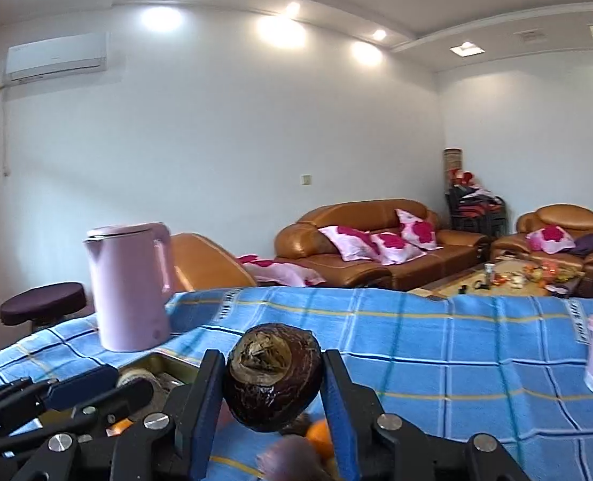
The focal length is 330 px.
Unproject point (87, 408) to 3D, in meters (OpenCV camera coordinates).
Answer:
(-0.106, 0.084, 0.127)

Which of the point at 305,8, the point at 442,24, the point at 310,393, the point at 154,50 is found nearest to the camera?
the point at 310,393

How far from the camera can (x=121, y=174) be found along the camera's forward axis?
2118mm

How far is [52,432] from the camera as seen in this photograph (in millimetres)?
99

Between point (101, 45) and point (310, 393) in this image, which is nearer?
point (310, 393)

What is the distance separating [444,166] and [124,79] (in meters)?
4.005

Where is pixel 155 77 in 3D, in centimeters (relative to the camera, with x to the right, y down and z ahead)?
(-106.8, -132.3, 219.0)

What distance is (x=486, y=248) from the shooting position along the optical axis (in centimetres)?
312.9

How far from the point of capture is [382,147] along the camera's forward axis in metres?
3.522

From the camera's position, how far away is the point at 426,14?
2.781 metres

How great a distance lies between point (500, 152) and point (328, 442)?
446.1 cm

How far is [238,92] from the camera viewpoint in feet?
8.470

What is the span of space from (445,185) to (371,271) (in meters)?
2.755

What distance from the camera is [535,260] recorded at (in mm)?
2358

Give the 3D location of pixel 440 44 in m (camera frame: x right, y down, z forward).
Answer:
(1.813, -2.459, 3.259)

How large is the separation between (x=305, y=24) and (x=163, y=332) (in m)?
3.436

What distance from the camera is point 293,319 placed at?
1.720ft

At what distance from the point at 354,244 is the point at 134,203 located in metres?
1.663

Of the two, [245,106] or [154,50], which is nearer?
[154,50]

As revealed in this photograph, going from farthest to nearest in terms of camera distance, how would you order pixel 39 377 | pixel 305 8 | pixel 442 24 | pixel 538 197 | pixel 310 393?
pixel 538 197 > pixel 442 24 > pixel 305 8 > pixel 39 377 > pixel 310 393

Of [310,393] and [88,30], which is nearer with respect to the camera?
[310,393]

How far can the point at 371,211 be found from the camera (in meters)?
3.091

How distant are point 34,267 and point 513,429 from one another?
2585 millimetres
